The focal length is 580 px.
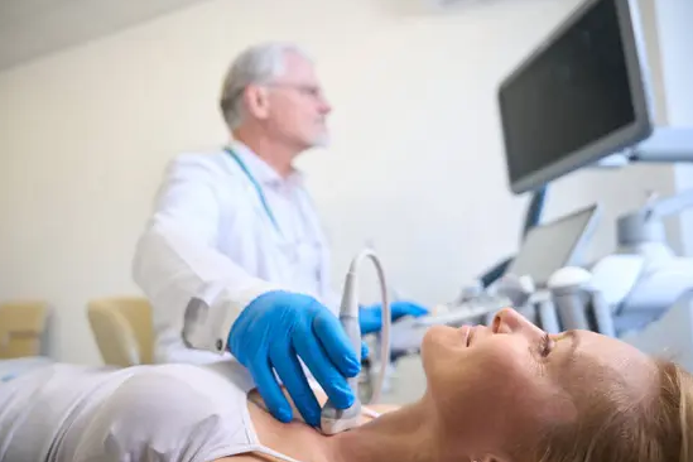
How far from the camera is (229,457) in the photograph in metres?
0.54

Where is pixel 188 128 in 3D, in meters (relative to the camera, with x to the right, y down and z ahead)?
(-0.53, -0.35, 1.95)

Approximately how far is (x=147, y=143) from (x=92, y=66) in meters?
0.32

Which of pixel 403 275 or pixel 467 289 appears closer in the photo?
pixel 467 289

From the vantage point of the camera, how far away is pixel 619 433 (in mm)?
535

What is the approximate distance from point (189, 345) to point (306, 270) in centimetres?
52

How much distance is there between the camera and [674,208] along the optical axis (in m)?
1.04

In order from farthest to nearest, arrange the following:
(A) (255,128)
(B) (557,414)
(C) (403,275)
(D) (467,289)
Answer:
1. (C) (403,275)
2. (A) (255,128)
3. (D) (467,289)
4. (B) (557,414)

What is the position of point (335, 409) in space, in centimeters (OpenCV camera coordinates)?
(-1, 20, 66)

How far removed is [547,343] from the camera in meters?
0.62

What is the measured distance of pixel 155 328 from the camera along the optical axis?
1070 mm

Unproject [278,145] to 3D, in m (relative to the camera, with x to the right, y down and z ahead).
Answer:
(-0.17, -0.21, 1.44)

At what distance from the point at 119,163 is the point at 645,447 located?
182 centimetres

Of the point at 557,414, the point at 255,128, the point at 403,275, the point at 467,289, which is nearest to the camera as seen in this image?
the point at 557,414

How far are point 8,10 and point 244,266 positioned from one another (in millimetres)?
1067

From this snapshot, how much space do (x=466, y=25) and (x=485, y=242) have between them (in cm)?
66

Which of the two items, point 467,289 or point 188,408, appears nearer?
point 188,408

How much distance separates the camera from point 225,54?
6.42 ft

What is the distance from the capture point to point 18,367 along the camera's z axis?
896 mm

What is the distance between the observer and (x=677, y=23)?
1569mm

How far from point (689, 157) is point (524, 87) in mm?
355

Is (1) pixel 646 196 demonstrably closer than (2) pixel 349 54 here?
Yes

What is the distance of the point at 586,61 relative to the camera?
1.02 m
